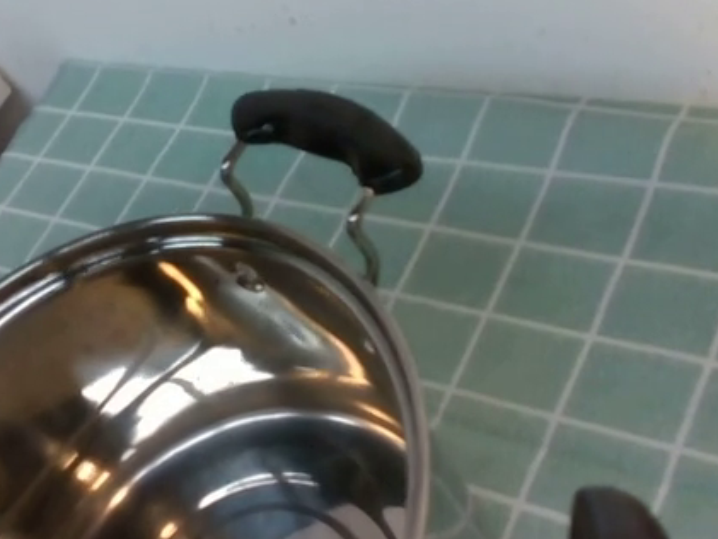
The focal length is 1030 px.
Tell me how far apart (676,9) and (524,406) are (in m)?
0.187

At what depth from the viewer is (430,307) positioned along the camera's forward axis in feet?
1.584

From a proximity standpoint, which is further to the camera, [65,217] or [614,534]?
[65,217]

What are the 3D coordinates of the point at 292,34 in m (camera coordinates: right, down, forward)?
(-0.036, -0.128, 0.566)

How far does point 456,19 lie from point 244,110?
184 mm

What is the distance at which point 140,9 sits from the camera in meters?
0.595

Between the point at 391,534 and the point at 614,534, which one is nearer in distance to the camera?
the point at 614,534

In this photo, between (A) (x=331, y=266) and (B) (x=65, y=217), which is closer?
(A) (x=331, y=266)

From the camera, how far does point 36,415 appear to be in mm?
425

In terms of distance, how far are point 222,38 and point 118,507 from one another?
0.276m

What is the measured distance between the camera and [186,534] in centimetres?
44.8

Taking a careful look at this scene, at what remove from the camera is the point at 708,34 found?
46.9 cm

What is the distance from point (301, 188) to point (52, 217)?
0.161 metres

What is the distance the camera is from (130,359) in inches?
16.99

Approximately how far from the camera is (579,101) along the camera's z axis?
52.6 cm

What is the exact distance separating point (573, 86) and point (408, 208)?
0.103 meters

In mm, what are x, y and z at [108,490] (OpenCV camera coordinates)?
(-109, 97, 449)

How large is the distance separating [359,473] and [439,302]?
0.095m

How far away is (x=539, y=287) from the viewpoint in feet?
1.550

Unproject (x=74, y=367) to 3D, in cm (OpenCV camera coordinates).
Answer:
(-11.8, 4.1, 42.6)

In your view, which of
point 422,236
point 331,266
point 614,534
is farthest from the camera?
point 422,236

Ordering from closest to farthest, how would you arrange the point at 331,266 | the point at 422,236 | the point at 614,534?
the point at 614,534 → the point at 331,266 → the point at 422,236

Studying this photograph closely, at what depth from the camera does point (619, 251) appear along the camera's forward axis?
47.3 centimetres
